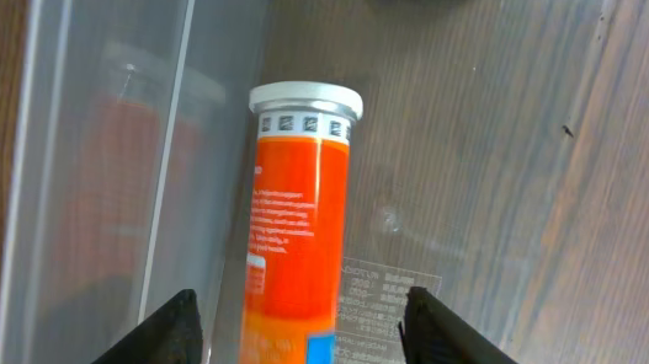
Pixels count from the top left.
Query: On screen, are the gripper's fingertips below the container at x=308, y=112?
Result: yes
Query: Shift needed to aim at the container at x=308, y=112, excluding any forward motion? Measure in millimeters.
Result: 2 mm right and 39 mm up
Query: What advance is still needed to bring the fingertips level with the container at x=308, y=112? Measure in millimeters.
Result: approx. 31 mm
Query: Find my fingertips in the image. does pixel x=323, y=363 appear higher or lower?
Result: lower
